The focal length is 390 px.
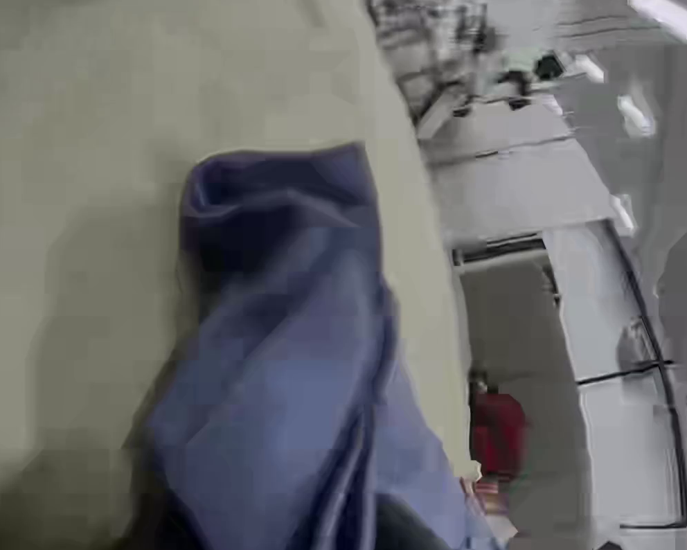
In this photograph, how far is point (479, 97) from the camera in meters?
2.34

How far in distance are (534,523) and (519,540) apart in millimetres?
61

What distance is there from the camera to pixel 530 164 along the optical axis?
3207 millimetres

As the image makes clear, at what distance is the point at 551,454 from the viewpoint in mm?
984

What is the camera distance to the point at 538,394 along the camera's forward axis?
1113 millimetres

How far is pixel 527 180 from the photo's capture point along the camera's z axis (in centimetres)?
312.9

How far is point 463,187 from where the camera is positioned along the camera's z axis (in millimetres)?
3361

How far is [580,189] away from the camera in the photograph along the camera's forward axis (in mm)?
2863

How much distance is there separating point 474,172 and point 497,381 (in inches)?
104.54

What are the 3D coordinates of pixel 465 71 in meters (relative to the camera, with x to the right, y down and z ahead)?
(0.835, -1.326, 2.316)

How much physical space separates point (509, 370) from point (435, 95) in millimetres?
2059

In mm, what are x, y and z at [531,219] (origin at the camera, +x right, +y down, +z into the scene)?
(1493, -425, 2897)

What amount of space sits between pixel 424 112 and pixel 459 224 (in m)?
0.97

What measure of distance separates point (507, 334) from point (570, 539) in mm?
695

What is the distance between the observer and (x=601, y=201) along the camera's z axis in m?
2.72

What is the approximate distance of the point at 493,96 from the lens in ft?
7.61

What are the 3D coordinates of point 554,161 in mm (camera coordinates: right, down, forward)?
(1897, -990, 3129)
